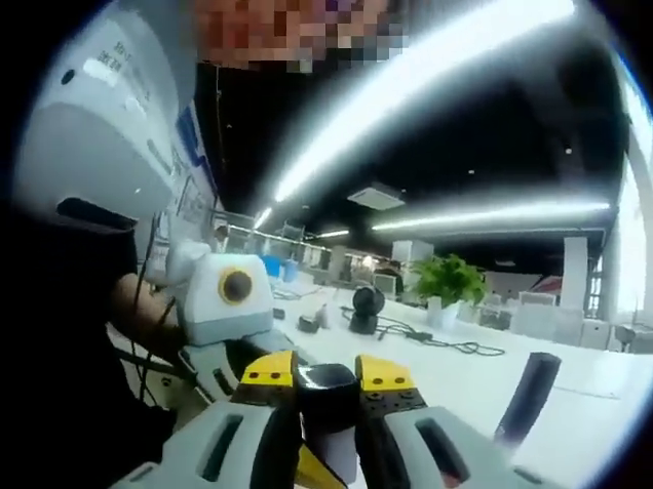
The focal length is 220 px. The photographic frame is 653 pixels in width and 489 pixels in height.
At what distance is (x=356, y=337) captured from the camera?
0.53 meters

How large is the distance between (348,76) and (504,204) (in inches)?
119.09

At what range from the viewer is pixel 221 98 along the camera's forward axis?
84.35 inches

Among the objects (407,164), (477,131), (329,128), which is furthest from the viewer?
(407,164)

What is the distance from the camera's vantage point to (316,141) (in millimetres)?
2781

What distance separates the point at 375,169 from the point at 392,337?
3090 mm

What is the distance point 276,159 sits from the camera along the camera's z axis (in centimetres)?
355.8

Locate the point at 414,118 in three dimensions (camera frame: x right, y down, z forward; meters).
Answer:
(0.945, -1.402, 1.965)

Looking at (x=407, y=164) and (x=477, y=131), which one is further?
(x=407, y=164)

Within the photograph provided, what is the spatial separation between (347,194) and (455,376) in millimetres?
4216

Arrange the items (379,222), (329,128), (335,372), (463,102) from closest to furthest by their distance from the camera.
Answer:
(335,372) → (463,102) → (329,128) → (379,222)

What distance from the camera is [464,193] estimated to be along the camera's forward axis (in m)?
2.93

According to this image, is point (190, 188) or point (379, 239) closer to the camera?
point (190, 188)

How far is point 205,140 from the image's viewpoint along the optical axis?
2.87 metres

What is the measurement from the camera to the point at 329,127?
7.928ft

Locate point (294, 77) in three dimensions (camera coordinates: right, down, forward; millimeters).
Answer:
(-361, -1760, 1774)

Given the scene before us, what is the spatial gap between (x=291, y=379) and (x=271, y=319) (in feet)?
0.35

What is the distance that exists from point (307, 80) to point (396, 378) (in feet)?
8.16

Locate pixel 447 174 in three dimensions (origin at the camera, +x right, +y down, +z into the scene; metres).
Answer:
(1.744, -1.036, 2.714)

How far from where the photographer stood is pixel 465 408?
0.20 m

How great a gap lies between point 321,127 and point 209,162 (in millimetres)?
2386

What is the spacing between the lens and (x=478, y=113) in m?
1.49

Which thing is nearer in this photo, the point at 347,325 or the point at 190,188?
the point at 347,325
